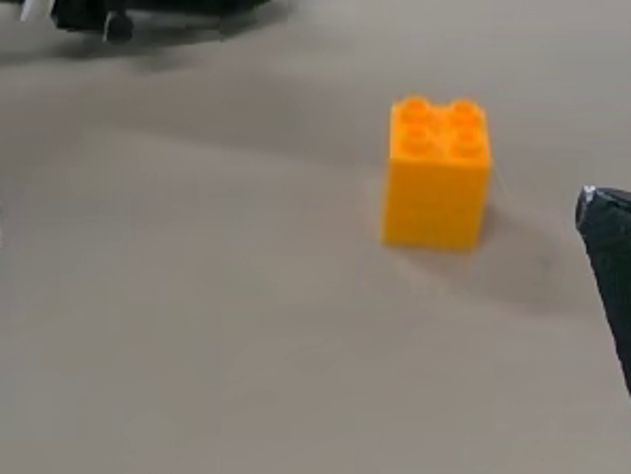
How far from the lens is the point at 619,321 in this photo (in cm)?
10.1

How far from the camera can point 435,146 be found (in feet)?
0.866

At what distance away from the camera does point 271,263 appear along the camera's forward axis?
0.904 feet

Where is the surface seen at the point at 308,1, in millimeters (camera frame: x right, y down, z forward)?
(-4, -117, 414)

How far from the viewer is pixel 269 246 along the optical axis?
281 mm

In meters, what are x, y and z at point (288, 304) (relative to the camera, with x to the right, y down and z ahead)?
(-0.009, 0.020, 0.263)

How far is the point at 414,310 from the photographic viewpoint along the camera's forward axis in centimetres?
26.5

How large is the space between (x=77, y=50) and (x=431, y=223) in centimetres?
19.2

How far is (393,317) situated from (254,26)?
186 mm

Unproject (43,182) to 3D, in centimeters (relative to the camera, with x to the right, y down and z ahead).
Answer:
(-10.0, -2.0, 30.3)

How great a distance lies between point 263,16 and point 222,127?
9.4 centimetres

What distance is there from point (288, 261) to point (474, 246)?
6.0 cm

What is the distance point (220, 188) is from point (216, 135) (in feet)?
0.109

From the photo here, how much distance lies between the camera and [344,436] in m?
0.230

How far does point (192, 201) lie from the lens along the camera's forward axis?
0.297 metres

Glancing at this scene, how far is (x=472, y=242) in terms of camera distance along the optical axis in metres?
0.280

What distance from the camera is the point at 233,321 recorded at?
0.258 meters
